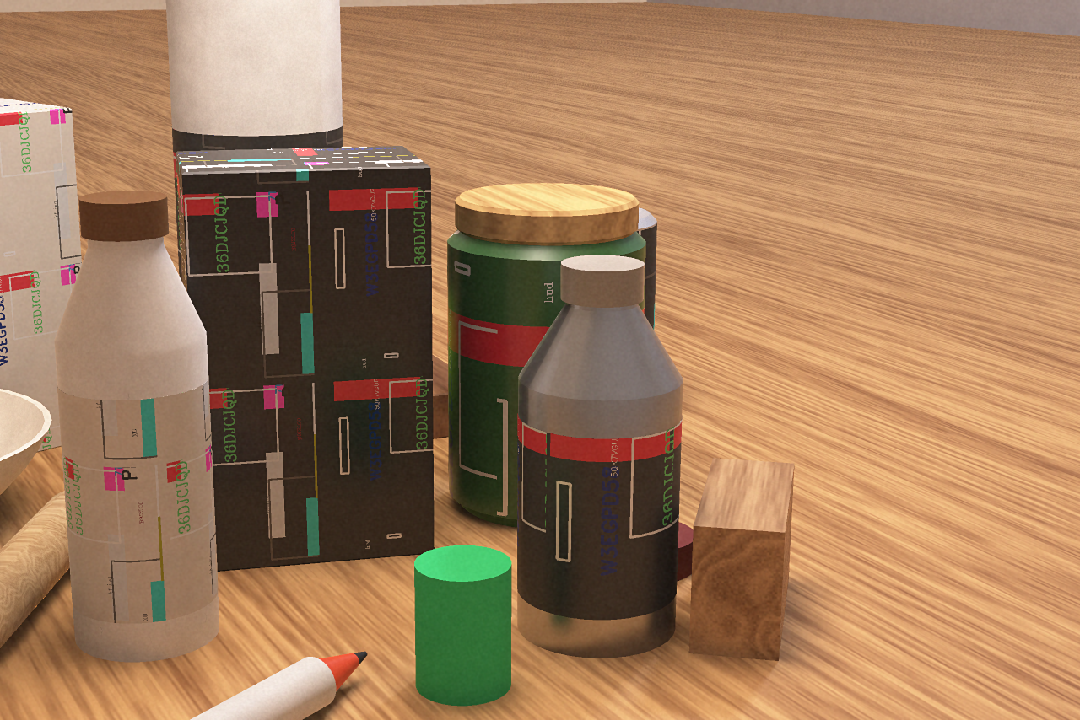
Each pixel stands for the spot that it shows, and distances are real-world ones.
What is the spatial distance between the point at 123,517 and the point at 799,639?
0.251 meters

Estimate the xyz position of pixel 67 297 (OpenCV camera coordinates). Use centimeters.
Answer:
(-23.6, -3.1, 81.8)

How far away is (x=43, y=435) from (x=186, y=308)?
6.64 inches

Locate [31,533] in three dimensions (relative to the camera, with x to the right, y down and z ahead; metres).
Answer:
(-0.199, 0.068, 0.643)

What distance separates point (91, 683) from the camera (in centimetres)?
57.3

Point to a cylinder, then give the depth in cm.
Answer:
(462, 625), 55.1 cm

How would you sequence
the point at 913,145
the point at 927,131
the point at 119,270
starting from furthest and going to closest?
1. the point at 927,131
2. the point at 913,145
3. the point at 119,270

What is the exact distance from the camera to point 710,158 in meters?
1.894

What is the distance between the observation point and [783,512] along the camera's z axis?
60.3 cm

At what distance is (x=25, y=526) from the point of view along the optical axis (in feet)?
2.148

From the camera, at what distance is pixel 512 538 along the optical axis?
71.2 centimetres

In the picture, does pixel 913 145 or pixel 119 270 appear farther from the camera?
pixel 913 145

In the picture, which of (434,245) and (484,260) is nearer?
(484,260)

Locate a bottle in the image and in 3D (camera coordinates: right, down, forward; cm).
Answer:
[136,441], at (-14.0, 2.8, 56.9)

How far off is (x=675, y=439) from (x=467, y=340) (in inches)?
5.89

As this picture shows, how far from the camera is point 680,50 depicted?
359.0 cm

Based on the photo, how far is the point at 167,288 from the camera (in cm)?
57.2

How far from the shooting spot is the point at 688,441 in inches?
33.44

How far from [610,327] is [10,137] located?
35.5cm
